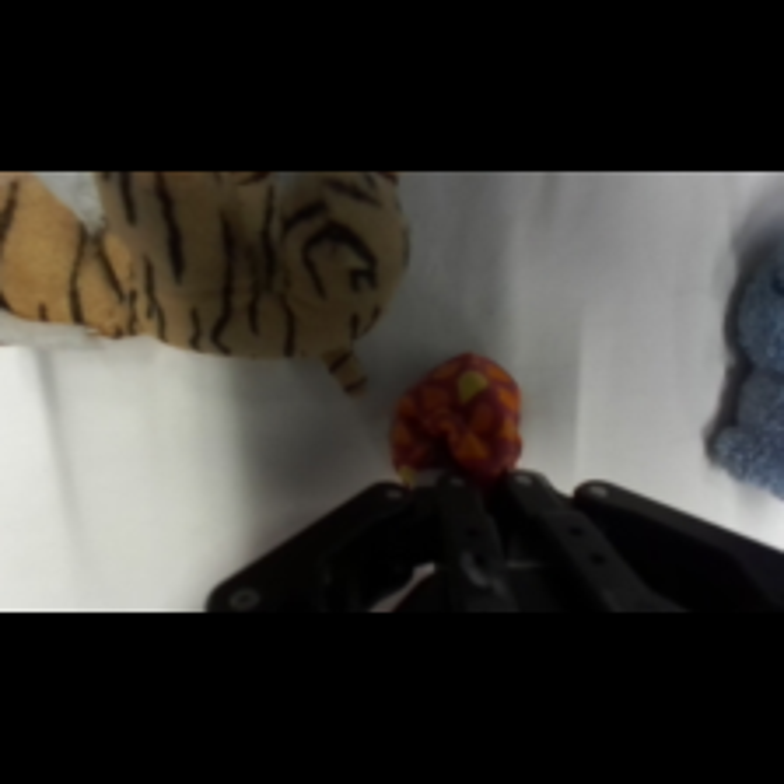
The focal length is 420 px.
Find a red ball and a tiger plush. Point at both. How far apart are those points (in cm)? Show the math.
Red ball: pixel (460, 418), depth ≈ 14.1 cm
Tiger plush: pixel (211, 253), depth ≈ 10.5 cm
Gap across the image ≈ 8.0 cm
Depth gap = 14.1 − 10.5 = 3.6 cm
Total distance = √(gap across the image² + depth gap²) = √(8.0² + 3.6²) = 8.8 cm
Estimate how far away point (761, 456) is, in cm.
17.7
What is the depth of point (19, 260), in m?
0.117
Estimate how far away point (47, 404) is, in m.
0.162
